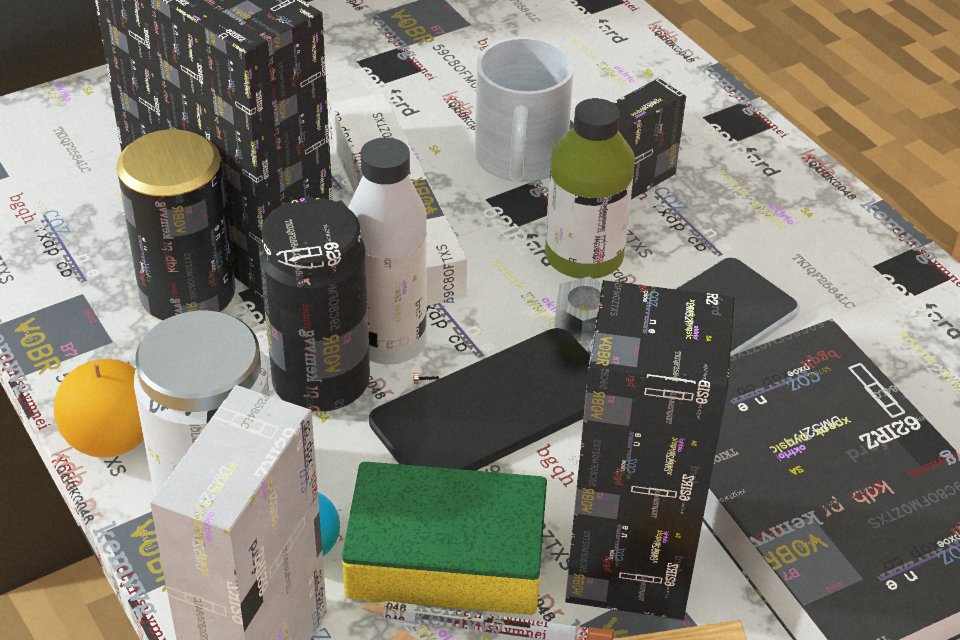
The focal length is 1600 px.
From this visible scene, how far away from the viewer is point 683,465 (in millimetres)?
836

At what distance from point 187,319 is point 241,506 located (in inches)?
7.75

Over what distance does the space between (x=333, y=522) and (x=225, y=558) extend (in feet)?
0.56

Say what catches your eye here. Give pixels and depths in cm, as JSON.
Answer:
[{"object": "jar", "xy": [315, 303], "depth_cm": 96.4}]

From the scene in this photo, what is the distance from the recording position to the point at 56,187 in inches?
47.02

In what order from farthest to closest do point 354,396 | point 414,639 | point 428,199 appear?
1. point 428,199
2. point 354,396
3. point 414,639

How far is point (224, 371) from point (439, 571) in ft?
0.54

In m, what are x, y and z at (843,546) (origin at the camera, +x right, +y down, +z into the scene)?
(0.211, 0.131, 0.929)

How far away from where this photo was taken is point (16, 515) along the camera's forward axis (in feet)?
5.38

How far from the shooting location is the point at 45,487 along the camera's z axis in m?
1.64

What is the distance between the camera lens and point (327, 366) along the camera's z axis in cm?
100.3

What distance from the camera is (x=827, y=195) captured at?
1.21 metres

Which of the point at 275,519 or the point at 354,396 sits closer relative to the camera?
the point at 275,519

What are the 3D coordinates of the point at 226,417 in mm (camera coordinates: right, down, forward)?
(-127, 49, 801)

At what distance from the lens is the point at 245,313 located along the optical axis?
1103mm

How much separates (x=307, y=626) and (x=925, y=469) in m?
0.38

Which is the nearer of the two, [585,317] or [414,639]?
[414,639]

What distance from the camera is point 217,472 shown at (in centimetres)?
77.6
